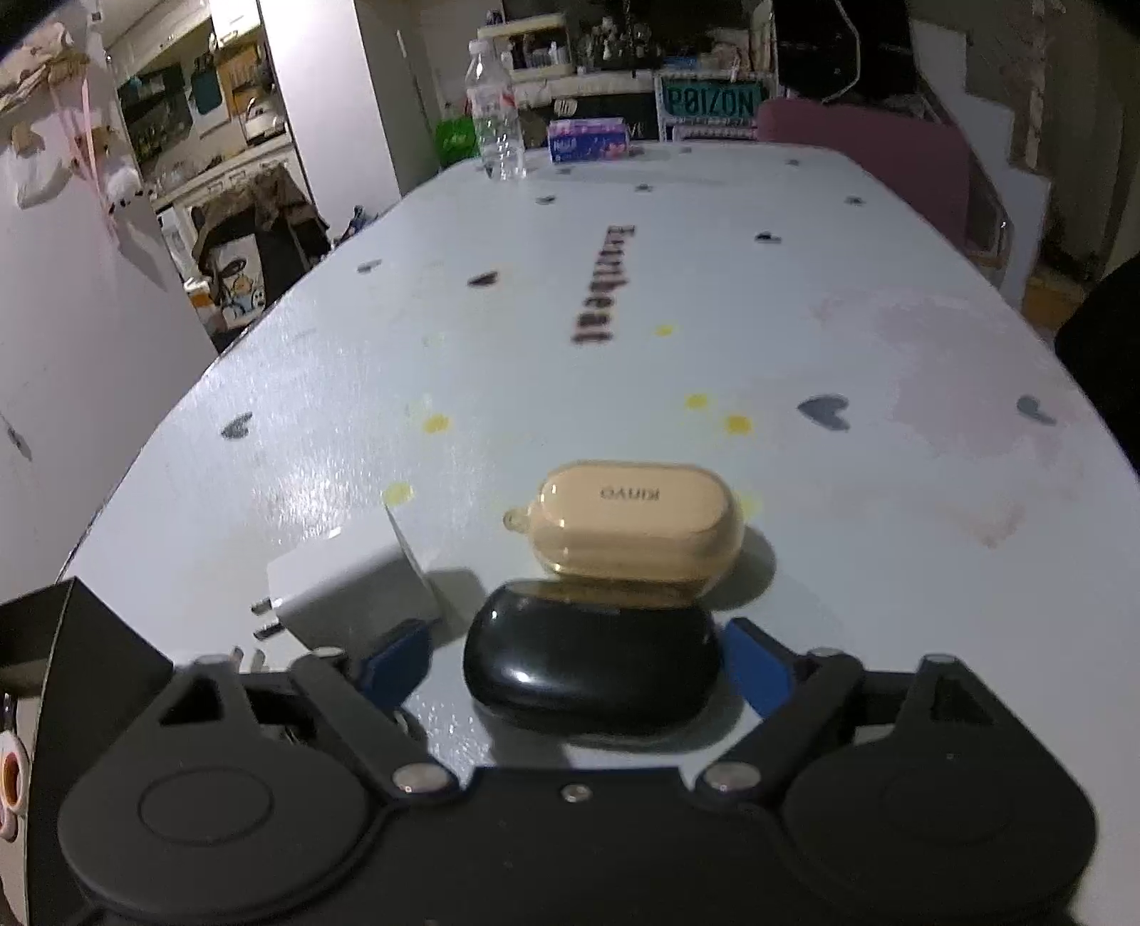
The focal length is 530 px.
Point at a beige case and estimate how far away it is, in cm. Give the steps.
Position in the image: (615, 522)
Edges: (529, 508), (742, 537)
Apparent span = sqrt((742 - 529)**2 + (537 - 508)**2) = 215 px
Physical span ~ 7.2 cm
Distance from the camera = focal length * physical span / apparent span = 530 * 7.2 / 215 = 17.7 cm
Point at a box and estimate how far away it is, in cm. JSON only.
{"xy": [576, 139], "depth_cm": 65.6}
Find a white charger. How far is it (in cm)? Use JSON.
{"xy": [346, 586], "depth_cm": 15.6}
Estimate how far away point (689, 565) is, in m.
0.16
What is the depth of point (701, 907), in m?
0.04
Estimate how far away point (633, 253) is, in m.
0.40
